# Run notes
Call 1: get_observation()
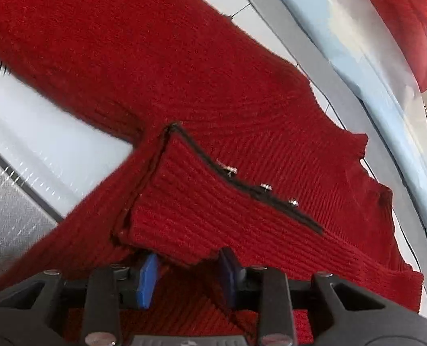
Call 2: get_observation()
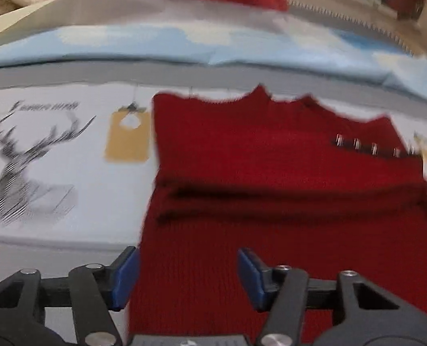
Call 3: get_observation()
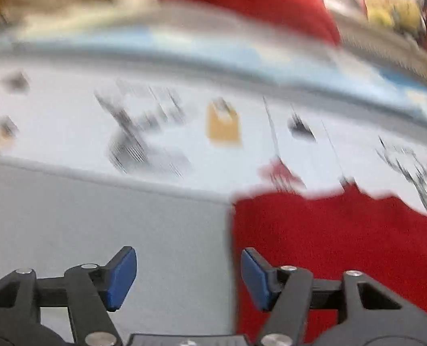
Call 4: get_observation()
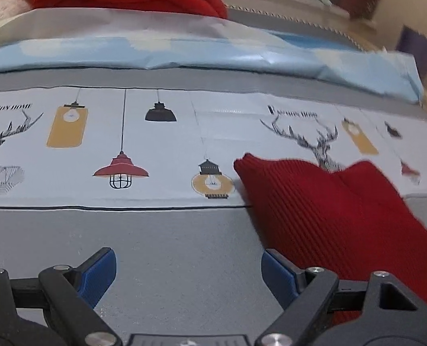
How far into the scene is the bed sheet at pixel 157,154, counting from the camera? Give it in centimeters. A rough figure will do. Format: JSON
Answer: {"value_cm": 49}
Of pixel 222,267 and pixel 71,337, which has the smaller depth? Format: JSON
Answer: {"value": "pixel 71,337"}
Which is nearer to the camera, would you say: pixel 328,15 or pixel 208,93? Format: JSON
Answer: {"value": "pixel 208,93"}
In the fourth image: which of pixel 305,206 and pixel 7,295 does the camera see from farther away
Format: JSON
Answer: {"value": "pixel 305,206"}
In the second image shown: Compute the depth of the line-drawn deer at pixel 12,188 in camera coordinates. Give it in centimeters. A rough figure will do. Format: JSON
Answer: {"value_cm": 33}
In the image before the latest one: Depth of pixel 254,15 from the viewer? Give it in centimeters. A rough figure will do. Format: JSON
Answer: {"value_cm": 82}
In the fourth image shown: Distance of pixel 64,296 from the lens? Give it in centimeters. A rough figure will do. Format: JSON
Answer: {"value_cm": 8}
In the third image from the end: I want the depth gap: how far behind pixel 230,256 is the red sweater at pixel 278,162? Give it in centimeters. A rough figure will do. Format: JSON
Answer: {"value_cm": 9}
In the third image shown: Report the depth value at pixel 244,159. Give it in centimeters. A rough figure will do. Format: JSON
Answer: {"value_cm": 52}
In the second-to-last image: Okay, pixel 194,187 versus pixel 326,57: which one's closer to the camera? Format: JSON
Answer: {"value": "pixel 194,187"}
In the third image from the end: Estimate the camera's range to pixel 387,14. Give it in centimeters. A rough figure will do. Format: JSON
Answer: {"value_cm": 122}
